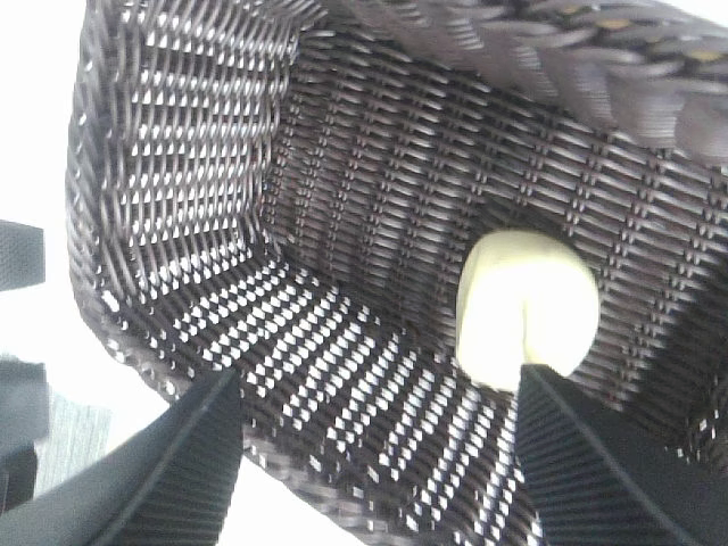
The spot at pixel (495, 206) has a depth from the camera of 23 centimeters.
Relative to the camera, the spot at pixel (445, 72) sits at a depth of 23 centimeters.
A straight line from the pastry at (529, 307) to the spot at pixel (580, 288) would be 2 centimeters long.
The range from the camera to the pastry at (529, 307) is 23 centimeters.
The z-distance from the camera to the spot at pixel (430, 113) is 23 centimeters.
